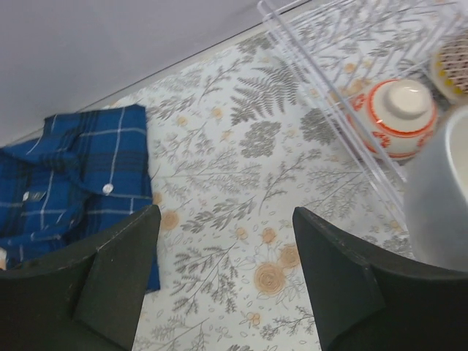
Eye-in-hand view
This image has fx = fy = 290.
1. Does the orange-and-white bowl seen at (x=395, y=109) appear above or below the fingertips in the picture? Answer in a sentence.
The orange-and-white bowl seen at (x=395, y=109) appears above the fingertips in the picture.
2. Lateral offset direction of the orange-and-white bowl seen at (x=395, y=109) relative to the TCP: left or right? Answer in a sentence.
With the gripper as reference, the orange-and-white bowl seen at (x=395, y=109) sits to the right.
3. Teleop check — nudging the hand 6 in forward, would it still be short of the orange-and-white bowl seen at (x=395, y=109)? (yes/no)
Yes
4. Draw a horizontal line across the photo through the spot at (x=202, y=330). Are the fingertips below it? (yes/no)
No.
